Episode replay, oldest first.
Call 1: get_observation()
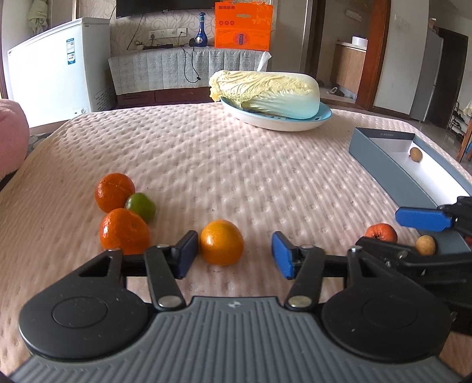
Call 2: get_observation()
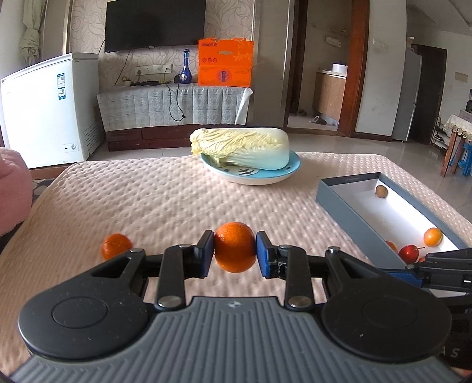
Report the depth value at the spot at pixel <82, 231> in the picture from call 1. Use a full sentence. The distance from the camera to the spot at pixel <82, 231> in the picture from call 1 is 0.16 m.
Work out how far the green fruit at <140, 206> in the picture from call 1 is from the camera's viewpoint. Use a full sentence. From the lens, the green fruit at <140, 206> in the picture from call 1 is about 0.17 m away.
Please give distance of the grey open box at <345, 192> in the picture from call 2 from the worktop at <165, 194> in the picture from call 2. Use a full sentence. The actual distance between the grey open box at <345, 192> in the picture from call 2 and the worktop at <165, 194> in the picture from call 2 is close to 0.33 m.
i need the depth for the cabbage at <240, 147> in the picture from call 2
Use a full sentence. The distance from the camera to the cabbage at <240, 147> in the picture from call 2 is 0.41 m.
